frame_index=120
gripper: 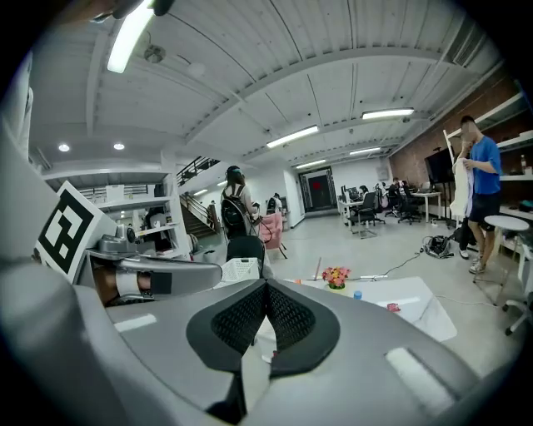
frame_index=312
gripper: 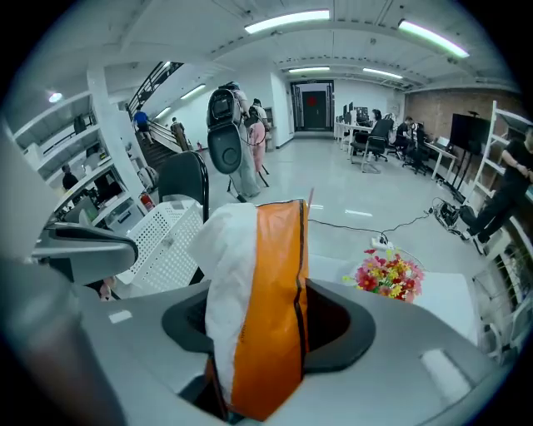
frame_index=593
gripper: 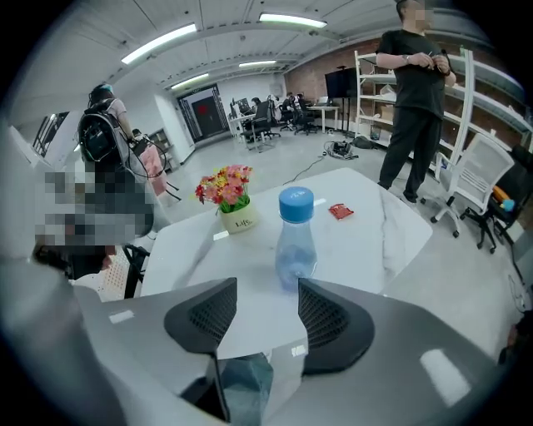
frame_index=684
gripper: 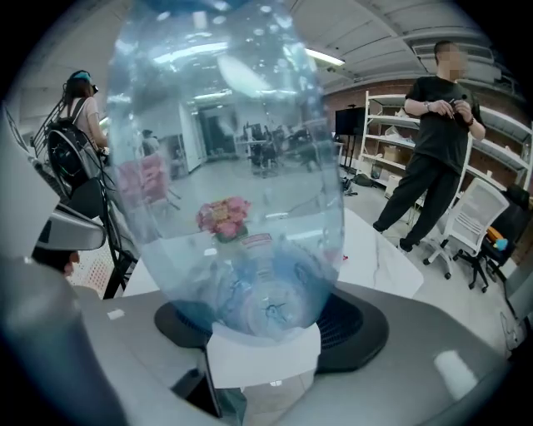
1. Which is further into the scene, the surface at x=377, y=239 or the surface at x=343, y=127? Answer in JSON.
{"result": "surface at x=343, y=127"}
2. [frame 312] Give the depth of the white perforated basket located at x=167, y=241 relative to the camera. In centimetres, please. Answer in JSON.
{"result_cm": 31}
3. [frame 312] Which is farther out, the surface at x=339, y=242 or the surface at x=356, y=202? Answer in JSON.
{"result": "surface at x=356, y=202"}
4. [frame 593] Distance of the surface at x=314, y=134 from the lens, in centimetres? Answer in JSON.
{"result_cm": 299}
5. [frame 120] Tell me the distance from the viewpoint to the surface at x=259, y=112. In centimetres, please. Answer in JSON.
{"result_cm": 204}
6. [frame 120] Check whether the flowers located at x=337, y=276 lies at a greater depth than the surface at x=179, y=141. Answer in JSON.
{"result": false}
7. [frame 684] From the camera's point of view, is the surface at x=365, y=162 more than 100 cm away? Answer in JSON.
{"result": true}
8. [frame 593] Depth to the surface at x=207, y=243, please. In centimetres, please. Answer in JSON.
{"result_cm": 38}
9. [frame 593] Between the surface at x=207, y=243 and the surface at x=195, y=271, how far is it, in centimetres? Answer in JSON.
{"result_cm": 9}
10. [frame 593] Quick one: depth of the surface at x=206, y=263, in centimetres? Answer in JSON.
{"result_cm": 33}
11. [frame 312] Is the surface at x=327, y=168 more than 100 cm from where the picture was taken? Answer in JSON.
{"result": true}
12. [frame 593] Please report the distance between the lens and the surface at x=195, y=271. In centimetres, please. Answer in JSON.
{"result_cm": 32}
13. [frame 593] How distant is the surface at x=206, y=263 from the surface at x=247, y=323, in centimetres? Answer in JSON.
{"result_cm": 20}
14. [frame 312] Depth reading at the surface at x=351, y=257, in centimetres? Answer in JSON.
{"result_cm": 80}
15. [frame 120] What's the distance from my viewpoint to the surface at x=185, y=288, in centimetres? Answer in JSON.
{"result_cm": 10}
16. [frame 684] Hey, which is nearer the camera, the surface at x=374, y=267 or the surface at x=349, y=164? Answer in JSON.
{"result": "surface at x=374, y=267"}
